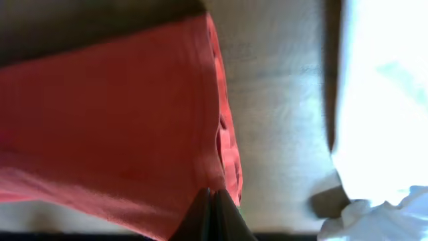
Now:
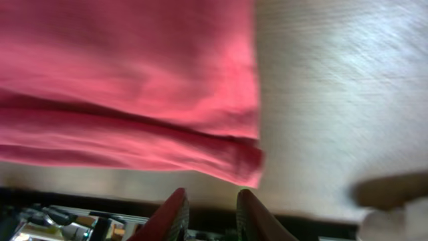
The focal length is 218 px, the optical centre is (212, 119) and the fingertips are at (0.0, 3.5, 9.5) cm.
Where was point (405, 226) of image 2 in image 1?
[342, 226]
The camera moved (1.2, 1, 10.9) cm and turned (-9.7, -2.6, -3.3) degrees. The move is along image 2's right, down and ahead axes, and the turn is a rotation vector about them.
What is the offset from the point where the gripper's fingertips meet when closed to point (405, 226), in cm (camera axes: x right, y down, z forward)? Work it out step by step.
Match in image 1: (342, 226)
Lens distortion: small
Without the rotation = (342, 226) rotated by (9.7, 2.6, 3.3) degrees = (341, 193)
Parallax in x = 341 − 405 = -64 px
Pixels from centre = 341 − 212 = 129 px
Depth = (focal length × move right − pixels from centre × move ahead) / parallax = (218 × 1.2 − 129 × 10.9) / (-64) = (261.6 − 1406.1) / (-64) = -1144.5 / (-64) = 17.9 cm
Right of the camera ≈ 16.1 cm
Down from the camera ≈ 8.9 cm
From the fingertips = (right, down, depth) − fingertips = (16.1, 8.9, 17.9) − (0.0, 3.5, 9.5) = (16.1, 5.4, 8.4) cm
Would closing now pinch that exact spot? no
